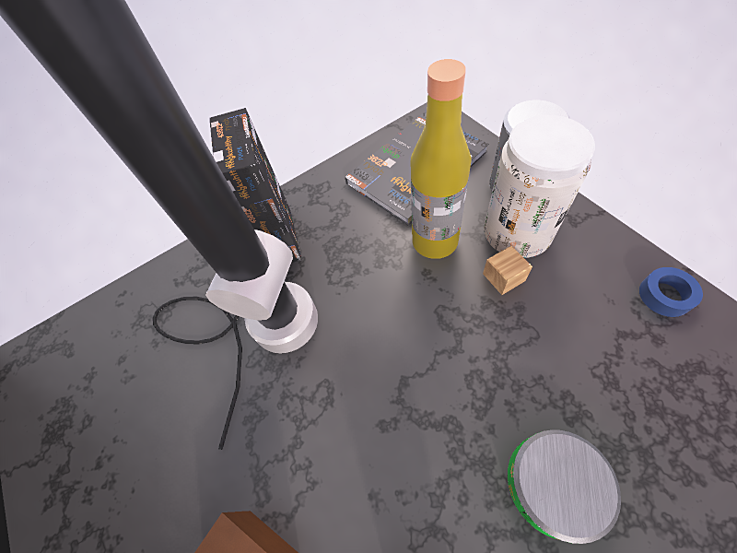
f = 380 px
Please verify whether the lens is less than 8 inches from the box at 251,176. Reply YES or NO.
NO.
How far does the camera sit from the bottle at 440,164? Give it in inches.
Somewhere near 14.1 inches.
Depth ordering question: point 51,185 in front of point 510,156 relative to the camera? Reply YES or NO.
NO.
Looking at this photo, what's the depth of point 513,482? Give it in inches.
13.1 inches.
